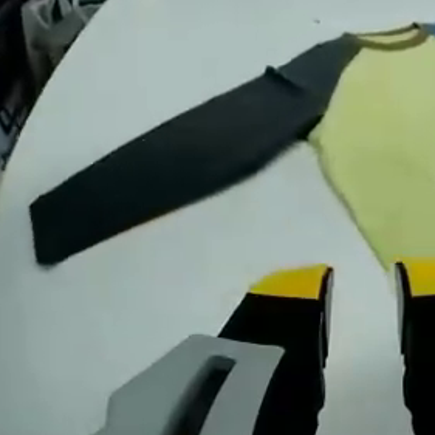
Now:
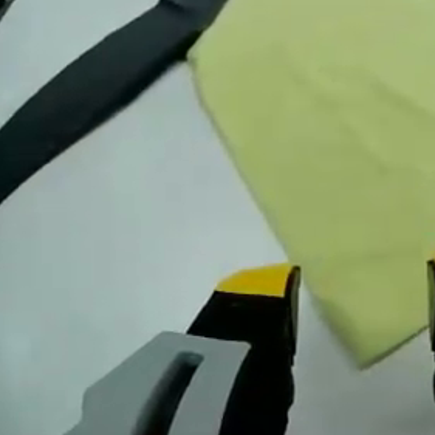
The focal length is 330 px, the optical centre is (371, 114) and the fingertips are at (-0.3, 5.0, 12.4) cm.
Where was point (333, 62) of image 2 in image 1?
out of view
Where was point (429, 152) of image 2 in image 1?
out of view
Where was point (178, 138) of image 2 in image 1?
[312, 217]
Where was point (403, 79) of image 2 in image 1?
out of view
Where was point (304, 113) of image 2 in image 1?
[425, 205]
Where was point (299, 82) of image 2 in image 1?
[418, 176]
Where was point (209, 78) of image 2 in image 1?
[338, 164]
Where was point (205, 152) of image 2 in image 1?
[340, 233]
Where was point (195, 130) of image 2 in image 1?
[329, 212]
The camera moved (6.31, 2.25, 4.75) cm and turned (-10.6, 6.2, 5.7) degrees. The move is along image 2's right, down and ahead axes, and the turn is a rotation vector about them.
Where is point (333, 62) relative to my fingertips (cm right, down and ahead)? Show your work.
Match in image 1: out of view, so can't triangulate
Depth ≈ 24.7 cm
Right of the camera = (x - centre x) · depth / focal length = (333 - 371) · 24.7 / 330 = -2.8 cm
Down from the camera = (y - centre y) · depth / focal length = (62 - 114) · 24.7 / 330 = -3.9 cm
Offset = (right, down, depth) - fingertips = (-2.8, -3.9, 24.7) - (-0.3, 5.0, 12.4) = (-2.5, -8.9, 12.3) cm
Would closing now pinch that exact spot? no
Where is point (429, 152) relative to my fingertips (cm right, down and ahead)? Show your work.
Match in image 1: out of view, so can't triangulate
Depth ≈ 20.3 cm
Right of the camera = (x - centre x) · depth / focal length = (429 - 371) · 20.3 / 330 = 3.6 cm
Down from the camera = (y - centre y) · depth / focal length = (152 - 114) · 20.3 / 330 = 2.3 cm
Offset = (right, down, depth) - fingertips = (3.6, 2.3, 20.3) - (-0.3, 5.0, 12.4) = (3.9, -2.7, 7.9) cm
Would closing now pinch that exact spot? no
